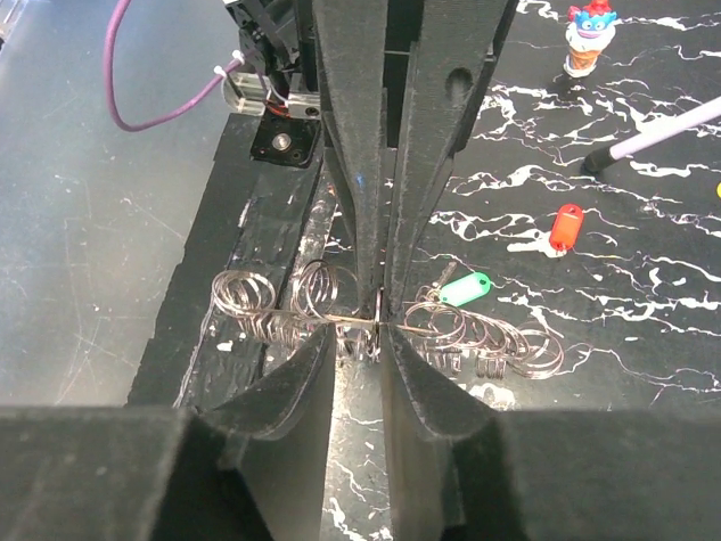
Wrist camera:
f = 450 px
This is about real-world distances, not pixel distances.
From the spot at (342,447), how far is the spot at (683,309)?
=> The distance is about 32.2 cm.
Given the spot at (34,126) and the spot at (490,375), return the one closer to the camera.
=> The spot at (490,375) is the nearer one.
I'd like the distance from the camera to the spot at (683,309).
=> Maybe 38.3 cm.
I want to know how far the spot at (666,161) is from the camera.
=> About 42.5 cm.
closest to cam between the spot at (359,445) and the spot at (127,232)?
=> I'd say the spot at (359,445).
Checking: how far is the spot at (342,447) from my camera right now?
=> Around 39.1 cm.
